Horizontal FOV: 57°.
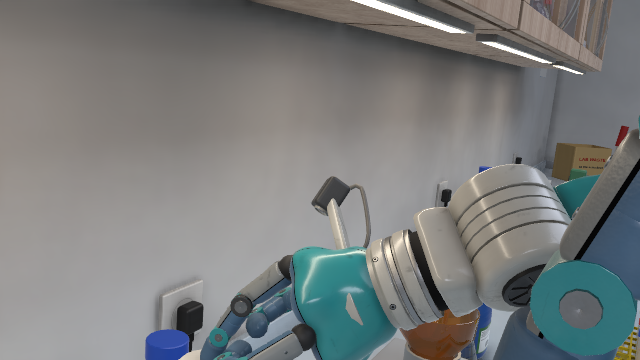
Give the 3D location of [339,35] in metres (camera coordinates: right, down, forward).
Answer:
(0.037, -0.277, 1.134)

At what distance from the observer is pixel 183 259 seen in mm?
839

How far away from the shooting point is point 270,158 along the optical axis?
99.3cm

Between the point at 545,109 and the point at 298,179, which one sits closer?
the point at 298,179

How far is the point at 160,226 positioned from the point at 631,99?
3.496 m

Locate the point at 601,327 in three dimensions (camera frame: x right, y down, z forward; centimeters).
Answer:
(3.8, 2.0, 8.0)

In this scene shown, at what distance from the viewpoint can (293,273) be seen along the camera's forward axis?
0.373 m

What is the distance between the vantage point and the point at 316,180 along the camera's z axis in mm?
1149

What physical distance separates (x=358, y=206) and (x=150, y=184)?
0.666 m

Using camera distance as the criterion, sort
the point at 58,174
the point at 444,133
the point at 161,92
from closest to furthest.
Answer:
the point at 58,174
the point at 161,92
the point at 444,133

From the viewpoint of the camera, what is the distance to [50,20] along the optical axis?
597mm

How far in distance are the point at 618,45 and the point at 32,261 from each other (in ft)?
12.139

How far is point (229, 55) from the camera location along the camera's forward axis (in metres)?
0.854

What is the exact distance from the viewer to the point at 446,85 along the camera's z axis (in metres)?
1.771

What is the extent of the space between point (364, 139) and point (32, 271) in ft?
2.690

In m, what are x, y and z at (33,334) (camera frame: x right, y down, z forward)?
(-0.310, 0.167, 0.640)

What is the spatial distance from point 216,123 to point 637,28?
11.204 ft

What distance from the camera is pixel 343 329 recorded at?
35.3cm

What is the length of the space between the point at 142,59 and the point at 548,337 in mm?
694

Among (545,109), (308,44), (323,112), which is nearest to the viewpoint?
(308,44)

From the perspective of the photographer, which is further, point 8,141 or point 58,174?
point 58,174

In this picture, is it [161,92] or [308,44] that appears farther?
[308,44]

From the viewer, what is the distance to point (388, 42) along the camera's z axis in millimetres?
1343
